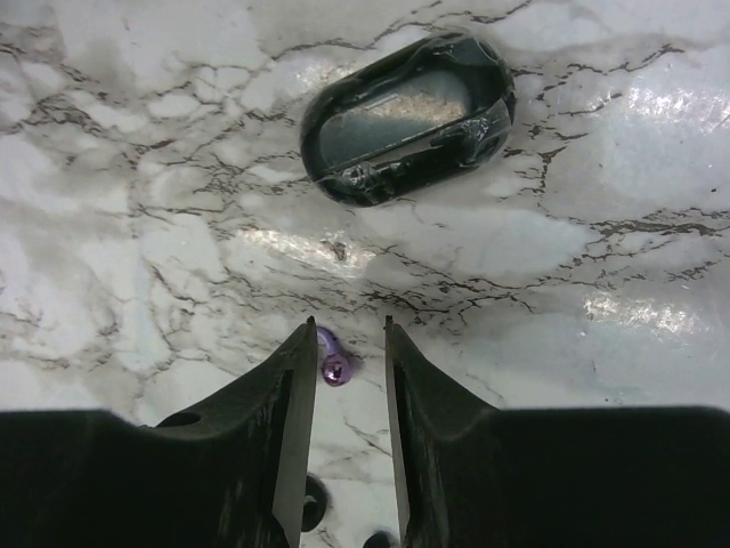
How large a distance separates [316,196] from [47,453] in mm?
141

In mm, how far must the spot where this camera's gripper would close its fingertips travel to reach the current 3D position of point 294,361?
41

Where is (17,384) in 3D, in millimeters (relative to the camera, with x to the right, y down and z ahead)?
(-212, 65, 268)

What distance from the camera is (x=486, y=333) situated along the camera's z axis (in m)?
0.162

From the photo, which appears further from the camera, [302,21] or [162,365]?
[162,365]

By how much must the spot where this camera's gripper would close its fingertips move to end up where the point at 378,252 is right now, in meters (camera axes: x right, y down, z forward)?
(0.010, -0.028, 0.017)

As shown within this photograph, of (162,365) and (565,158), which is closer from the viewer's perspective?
(565,158)

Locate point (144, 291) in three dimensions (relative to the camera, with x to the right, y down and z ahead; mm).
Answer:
(-106, 7, 210)

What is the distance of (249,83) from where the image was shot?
161mm

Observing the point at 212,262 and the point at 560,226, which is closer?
the point at 560,226

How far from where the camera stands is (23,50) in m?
0.188

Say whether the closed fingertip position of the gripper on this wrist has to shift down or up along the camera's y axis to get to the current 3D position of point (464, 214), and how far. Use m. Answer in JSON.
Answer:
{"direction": "up", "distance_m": 0.041}

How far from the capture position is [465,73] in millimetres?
117

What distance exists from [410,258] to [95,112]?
146mm

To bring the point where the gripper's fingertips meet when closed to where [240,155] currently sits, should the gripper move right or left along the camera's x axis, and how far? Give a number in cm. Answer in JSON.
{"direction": "left", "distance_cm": 4.3}

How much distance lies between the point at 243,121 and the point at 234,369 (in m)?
0.110

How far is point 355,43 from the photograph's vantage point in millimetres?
145

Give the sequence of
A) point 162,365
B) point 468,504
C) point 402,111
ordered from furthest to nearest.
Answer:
point 162,365
point 402,111
point 468,504

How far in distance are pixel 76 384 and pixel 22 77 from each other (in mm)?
158

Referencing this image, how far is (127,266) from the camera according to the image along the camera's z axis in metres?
0.208

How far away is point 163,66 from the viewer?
0.170m

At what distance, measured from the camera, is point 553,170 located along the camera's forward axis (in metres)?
0.138

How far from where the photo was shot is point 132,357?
0.227 metres

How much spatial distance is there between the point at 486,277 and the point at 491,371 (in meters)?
0.037

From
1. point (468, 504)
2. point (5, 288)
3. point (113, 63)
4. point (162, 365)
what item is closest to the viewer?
point (468, 504)

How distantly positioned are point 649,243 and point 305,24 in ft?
0.430

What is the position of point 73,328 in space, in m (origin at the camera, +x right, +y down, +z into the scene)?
(-0.156, 0.027, 0.235)
